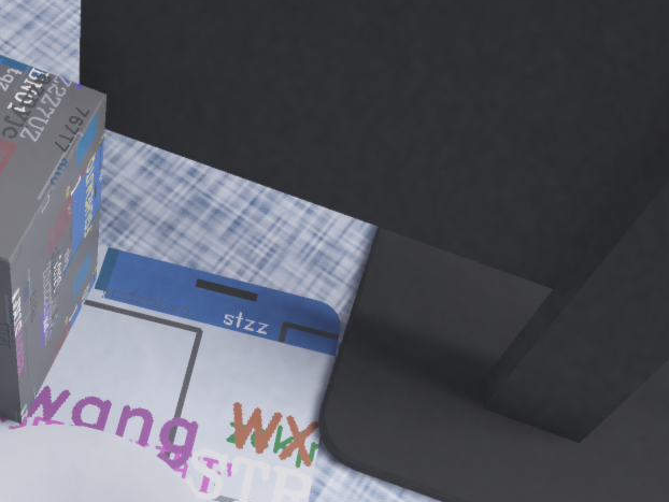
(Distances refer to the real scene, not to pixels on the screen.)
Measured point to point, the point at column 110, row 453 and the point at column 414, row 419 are 0.16 metres apart.
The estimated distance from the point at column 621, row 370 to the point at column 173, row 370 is 0.23 metres.
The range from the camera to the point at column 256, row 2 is 0.43 metres.
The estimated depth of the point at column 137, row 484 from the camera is 0.53 metres.
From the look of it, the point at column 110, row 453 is 0.53 metres from the camera.
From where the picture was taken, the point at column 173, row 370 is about 0.57 metres away.
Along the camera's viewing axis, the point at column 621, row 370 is 0.52 metres out.
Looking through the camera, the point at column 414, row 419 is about 0.58 metres away.
